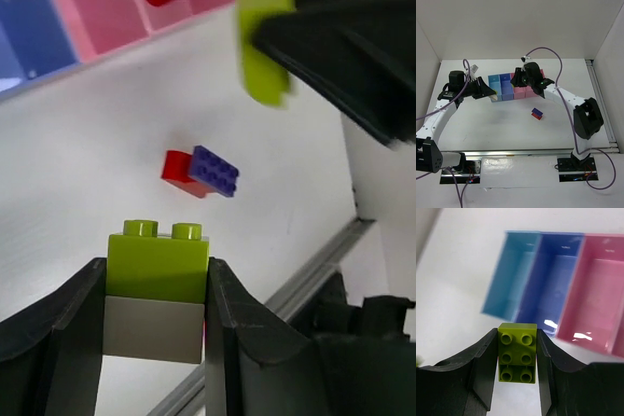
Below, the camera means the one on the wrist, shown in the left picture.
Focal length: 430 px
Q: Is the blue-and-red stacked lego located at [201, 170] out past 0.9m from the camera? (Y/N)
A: N
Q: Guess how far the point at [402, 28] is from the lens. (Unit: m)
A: 0.170m
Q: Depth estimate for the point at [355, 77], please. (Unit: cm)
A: 18.1cm
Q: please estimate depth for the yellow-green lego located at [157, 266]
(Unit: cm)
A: 13.2cm
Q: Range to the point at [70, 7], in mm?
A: 353mm
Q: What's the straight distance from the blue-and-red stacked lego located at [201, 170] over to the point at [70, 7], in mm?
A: 182mm
